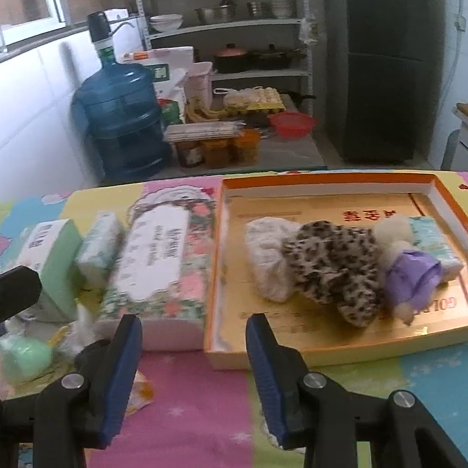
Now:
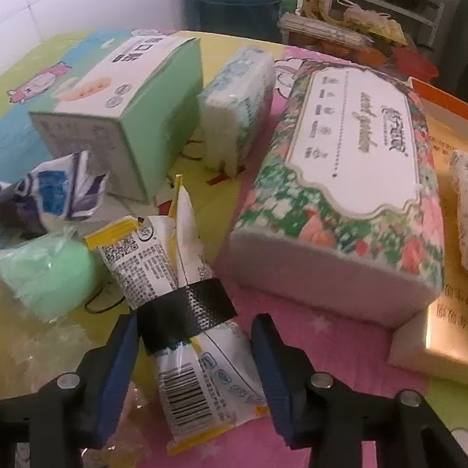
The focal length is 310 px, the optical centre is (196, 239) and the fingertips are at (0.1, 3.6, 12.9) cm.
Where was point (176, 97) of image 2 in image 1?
[67, 261]
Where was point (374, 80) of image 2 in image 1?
[170, 210]
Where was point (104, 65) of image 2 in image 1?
[26, 250]
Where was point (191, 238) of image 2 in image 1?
[89, 325]
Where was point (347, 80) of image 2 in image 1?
[152, 219]
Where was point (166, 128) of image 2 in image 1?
[66, 279]
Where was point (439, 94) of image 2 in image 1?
[250, 179]
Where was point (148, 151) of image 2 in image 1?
[59, 296]
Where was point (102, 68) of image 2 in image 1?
[25, 252]
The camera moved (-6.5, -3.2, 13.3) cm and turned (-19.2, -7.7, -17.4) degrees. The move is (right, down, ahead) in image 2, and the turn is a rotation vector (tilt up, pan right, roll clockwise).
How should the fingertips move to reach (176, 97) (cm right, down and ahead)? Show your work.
In image 1: (67, 261)
Lens distortion: too large to triangulate
Depth ≈ 16.4 cm
Right of the camera ≈ -1.1 cm
Down from the camera ≈ -8.1 cm
From the fingertips = (right, down, depth) − fingertips = (-1.1, -8.1, 16.4) − (0.1, 3.6, 12.9) = (-1.2, -11.7, 3.5) cm
Between the fingers? no
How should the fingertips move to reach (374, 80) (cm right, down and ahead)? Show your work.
In image 1: (170, 210)
Lens distortion: too large to triangulate
Depth ≈ 13.8 cm
Right of the camera ≈ 10.2 cm
Down from the camera ≈ -9.1 cm
From the fingertips = (right, down, depth) − fingertips = (10.2, -9.1, 13.8) − (0.1, 3.6, 12.9) = (10.1, -12.7, 0.9) cm
Between the fingers? no
